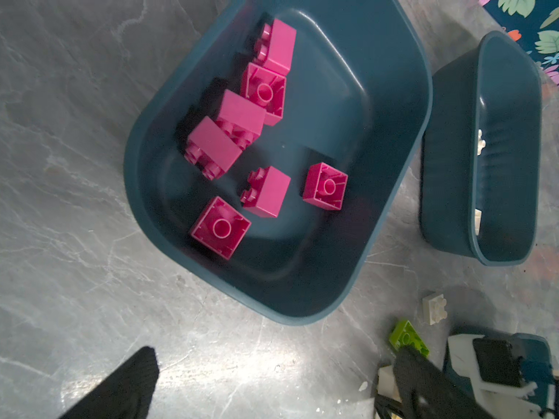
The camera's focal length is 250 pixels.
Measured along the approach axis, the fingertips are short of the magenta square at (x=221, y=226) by 4 inches.
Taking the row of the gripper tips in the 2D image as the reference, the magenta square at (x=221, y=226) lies above it.
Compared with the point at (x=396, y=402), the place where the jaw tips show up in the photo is higher.
